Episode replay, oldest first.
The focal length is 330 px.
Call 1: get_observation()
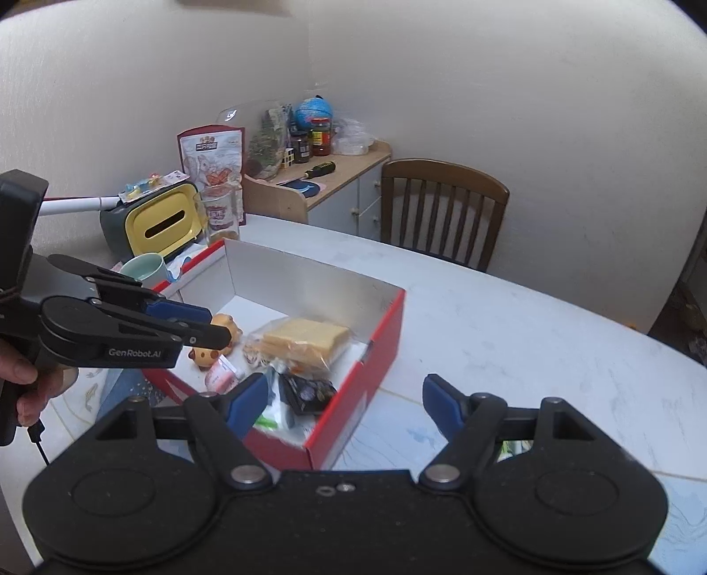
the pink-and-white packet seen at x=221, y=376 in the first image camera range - 0.358 m
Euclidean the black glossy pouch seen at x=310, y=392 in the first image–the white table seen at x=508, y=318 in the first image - 0.336 m
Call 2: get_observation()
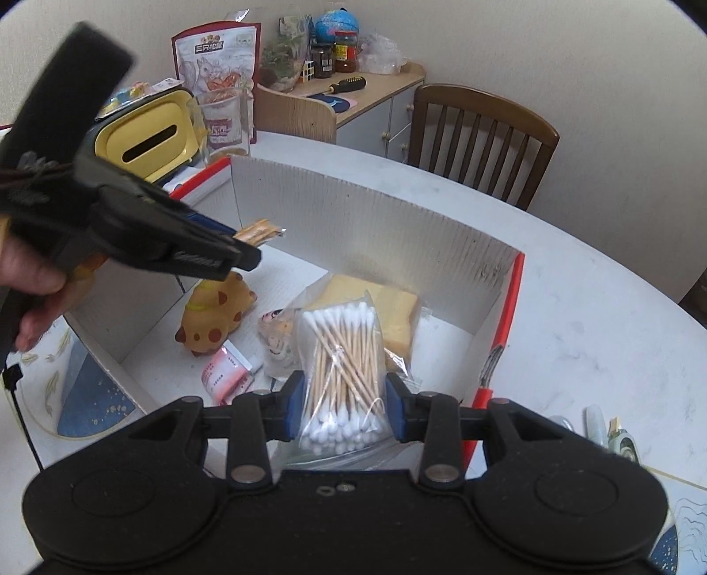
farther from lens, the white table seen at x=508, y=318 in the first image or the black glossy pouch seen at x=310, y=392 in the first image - the white table
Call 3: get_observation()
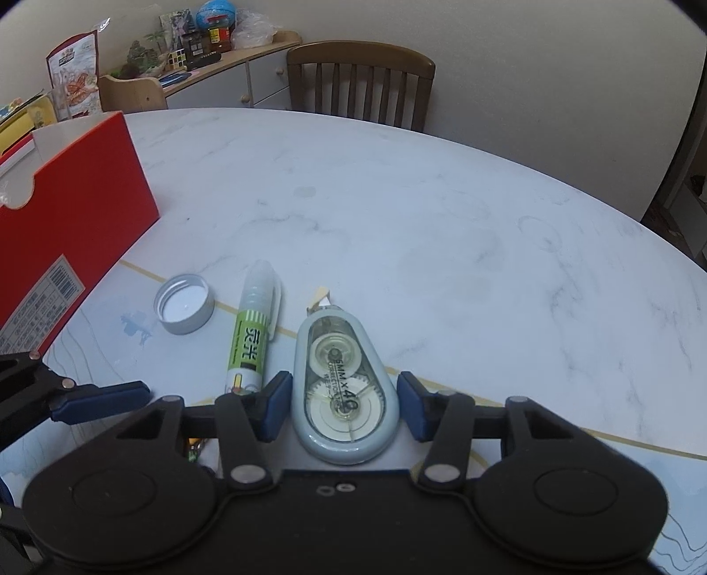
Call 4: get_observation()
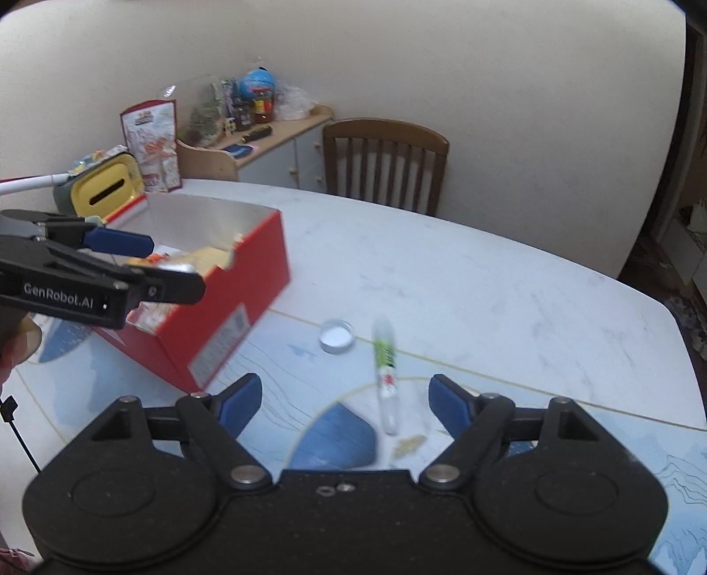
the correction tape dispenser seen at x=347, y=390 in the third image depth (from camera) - 0.138 m
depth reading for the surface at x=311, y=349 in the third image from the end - 0.144 m
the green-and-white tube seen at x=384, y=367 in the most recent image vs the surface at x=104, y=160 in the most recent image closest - the green-and-white tube seen at x=384, y=367 in the most recent image
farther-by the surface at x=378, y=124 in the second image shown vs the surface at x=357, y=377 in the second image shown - 0.557 m
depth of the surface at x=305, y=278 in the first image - 0.424 m
